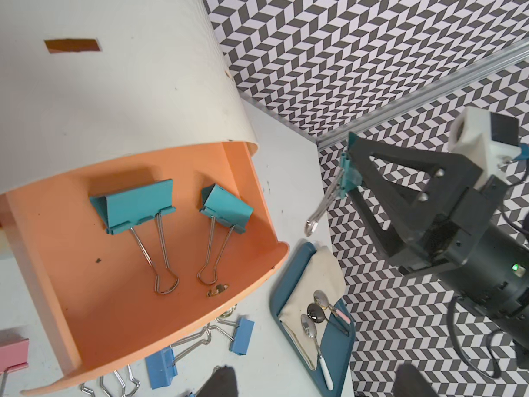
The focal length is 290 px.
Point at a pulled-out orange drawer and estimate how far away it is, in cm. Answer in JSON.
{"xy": [87, 272], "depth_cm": 18.7}
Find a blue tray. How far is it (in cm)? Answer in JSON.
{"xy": [336, 345], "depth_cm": 74.1}
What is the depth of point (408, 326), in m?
0.790
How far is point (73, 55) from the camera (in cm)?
14.9
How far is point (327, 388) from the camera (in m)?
0.666
